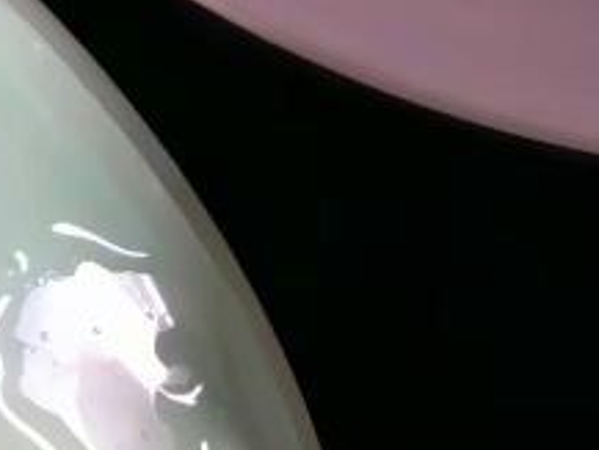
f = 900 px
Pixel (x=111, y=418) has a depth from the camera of 4.2 in.
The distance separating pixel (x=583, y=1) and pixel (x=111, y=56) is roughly 2.0 in.
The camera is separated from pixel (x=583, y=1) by 3.4 in.
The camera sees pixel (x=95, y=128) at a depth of 4.0 in.
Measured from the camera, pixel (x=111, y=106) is 4.0 in away.
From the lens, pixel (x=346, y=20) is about 3.5 in away.
